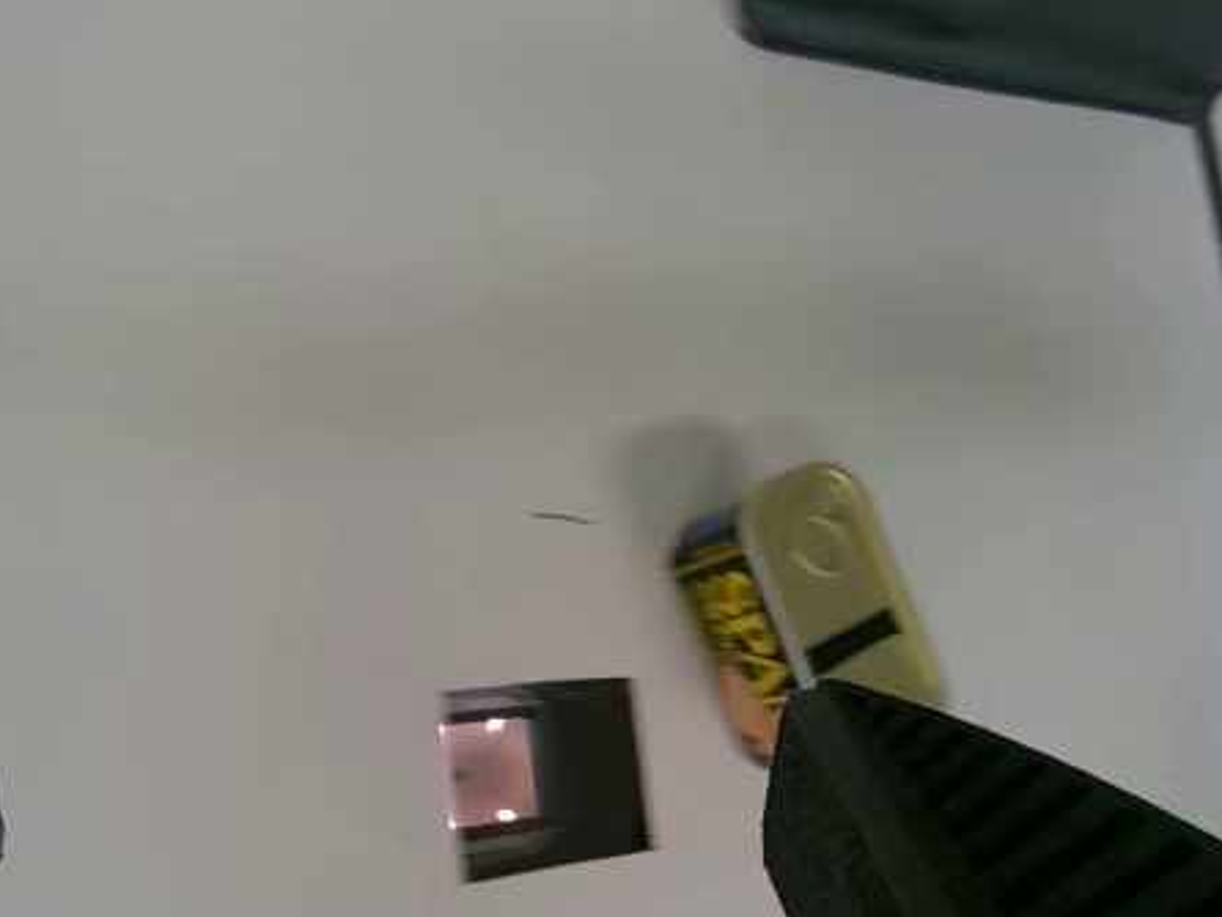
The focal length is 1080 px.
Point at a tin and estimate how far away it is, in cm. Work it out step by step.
Pixel: (841, 602)
Edges: (708, 645), (899, 576)
Size in pixels = √((899 − 708)² + (645 − 576)²) = 203 px
Real size ≈ 6.6 cm
Depth = focal length × real size / size in pixels = 1080 × 6.6 / 203 = 35.1 cm
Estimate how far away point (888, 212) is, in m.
0.45
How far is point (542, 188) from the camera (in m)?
0.39
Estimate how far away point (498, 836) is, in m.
0.34
